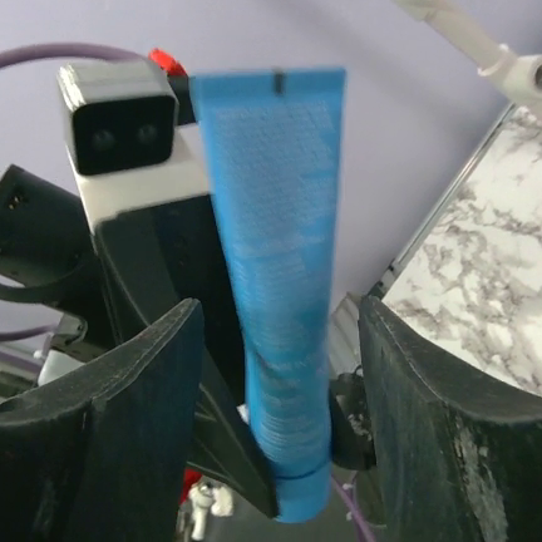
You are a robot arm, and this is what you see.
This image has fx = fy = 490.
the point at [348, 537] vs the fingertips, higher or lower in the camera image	lower
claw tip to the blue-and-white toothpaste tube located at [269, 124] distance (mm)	56
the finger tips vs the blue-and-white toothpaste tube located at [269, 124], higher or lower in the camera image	lower
